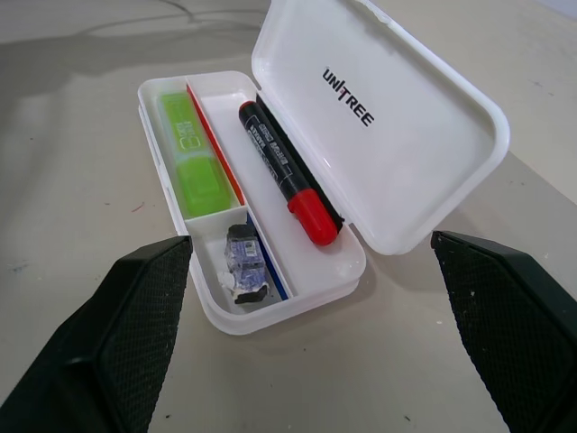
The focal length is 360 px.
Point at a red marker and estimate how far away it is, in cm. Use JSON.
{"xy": [305, 203], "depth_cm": 21.0}
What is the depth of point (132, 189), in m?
0.223
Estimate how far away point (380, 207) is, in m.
0.202
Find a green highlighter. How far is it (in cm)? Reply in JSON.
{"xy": [201, 176], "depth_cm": 21.1}
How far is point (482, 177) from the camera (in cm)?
14.6
